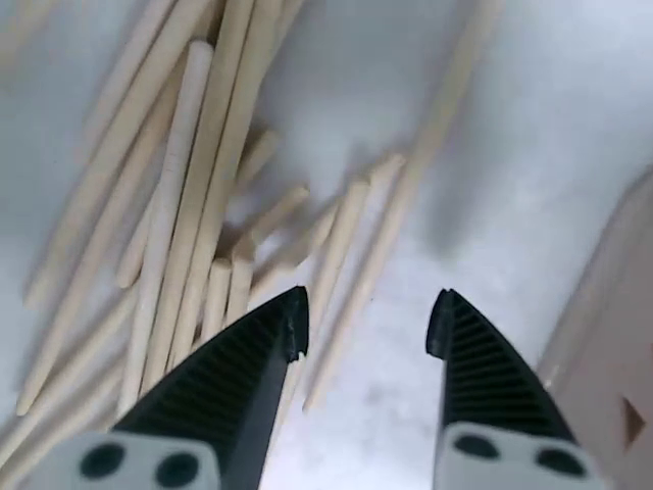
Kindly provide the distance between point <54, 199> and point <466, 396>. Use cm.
11.5cm.
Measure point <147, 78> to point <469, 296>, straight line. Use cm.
10.5cm.
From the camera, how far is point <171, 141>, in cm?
11.7cm.
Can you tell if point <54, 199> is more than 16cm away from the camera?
No.
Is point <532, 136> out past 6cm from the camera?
Yes.
